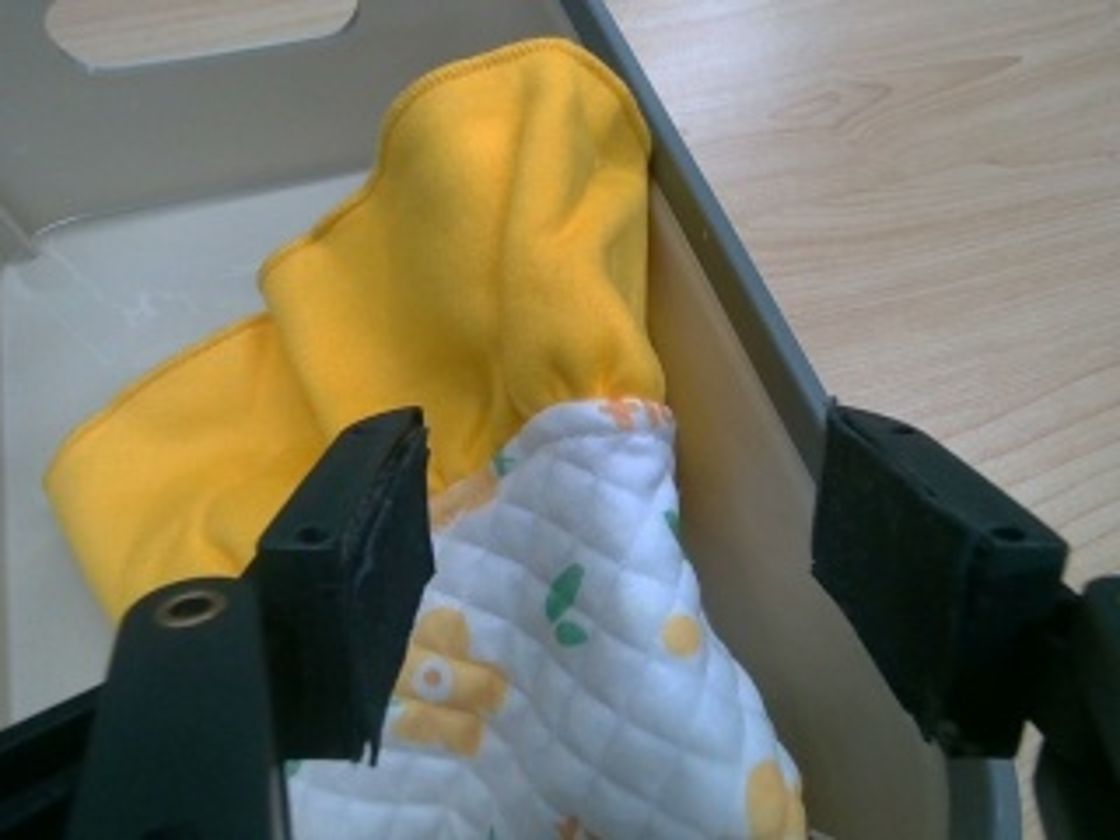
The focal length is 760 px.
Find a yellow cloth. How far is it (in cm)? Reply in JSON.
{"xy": [456, 295], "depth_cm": 15.1}
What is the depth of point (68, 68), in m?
0.211
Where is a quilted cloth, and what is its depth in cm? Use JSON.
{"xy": [579, 726], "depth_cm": 12.9}
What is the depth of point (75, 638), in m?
0.192
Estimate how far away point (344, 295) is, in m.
0.177
